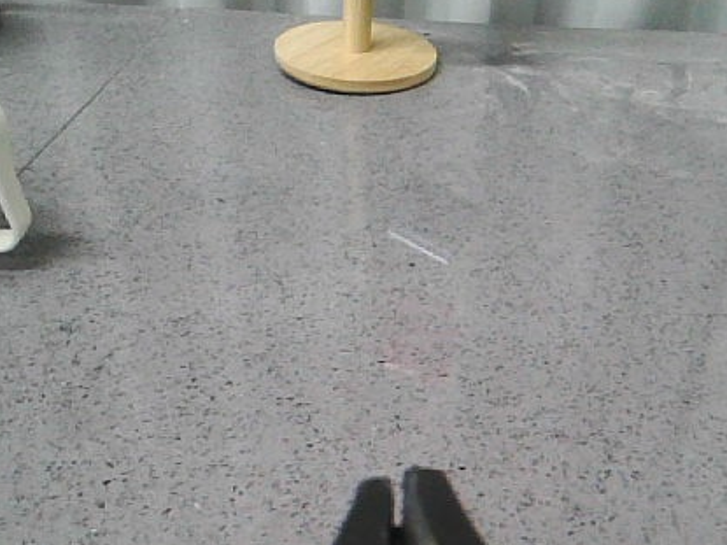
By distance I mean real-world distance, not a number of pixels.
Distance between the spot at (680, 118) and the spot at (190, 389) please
roughly 42.1 cm
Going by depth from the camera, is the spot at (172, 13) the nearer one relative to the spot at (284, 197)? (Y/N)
N
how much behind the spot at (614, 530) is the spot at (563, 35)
46.8 cm behind.
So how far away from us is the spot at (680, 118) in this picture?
I'd estimate 61.2 cm.
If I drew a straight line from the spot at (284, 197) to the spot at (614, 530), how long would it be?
My estimate is 28.1 cm.
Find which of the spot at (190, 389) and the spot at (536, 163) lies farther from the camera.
The spot at (536, 163), by depth.
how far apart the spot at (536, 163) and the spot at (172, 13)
They're about 41.2 cm apart.
